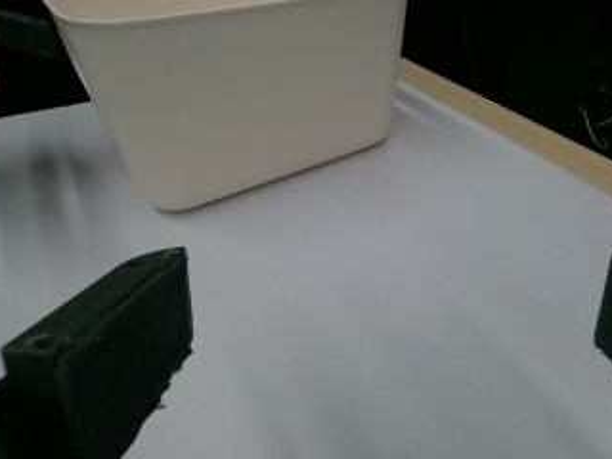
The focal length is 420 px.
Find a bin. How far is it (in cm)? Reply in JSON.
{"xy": [255, 98], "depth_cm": 30.3}
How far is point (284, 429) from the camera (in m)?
0.211
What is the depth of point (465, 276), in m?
0.291
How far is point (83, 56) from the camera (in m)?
0.242
